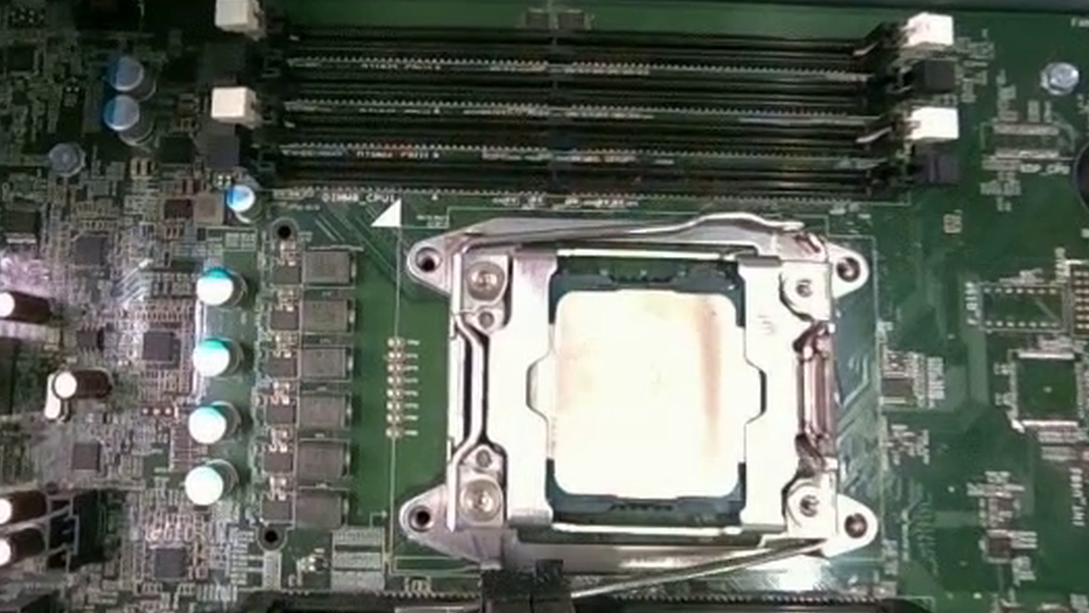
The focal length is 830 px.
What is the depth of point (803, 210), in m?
0.186
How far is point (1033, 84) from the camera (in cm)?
19.1
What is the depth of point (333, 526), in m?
0.169
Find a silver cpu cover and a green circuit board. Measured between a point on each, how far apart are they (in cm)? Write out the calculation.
Silver cpu cover: pixel (643, 368), depth: about 17.3 cm
Green circuit board: pixel (990, 356), depth: about 18.4 cm
Gap across the image: about 8.0 cm
Depth gap = 18.4 - 17.3 = 1.1 cm
Distance = sqrt(gap across the image^2 + depth gap^2) = sqrt(8.0^2 + 1.1^2) = 8.1 cm
